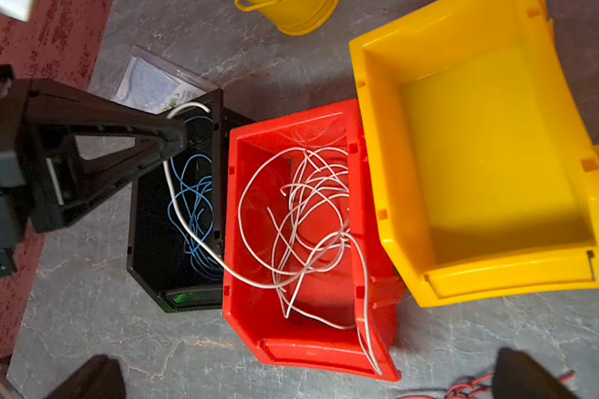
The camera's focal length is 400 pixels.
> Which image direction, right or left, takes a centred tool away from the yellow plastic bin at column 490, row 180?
Left
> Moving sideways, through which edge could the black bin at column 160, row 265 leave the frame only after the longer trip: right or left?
Right
